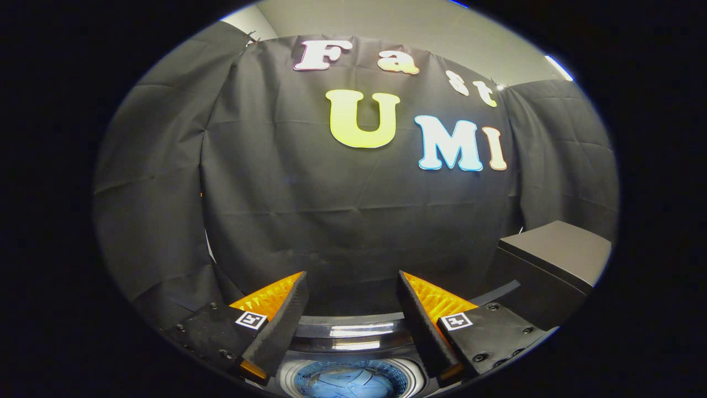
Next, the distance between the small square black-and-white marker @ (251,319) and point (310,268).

About 664 mm.

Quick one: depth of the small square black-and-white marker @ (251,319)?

About 58 mm.

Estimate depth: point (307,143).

About 612 mm.

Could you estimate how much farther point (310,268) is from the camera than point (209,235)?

About 188 mm.

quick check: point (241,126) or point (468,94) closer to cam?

Point (241,126).

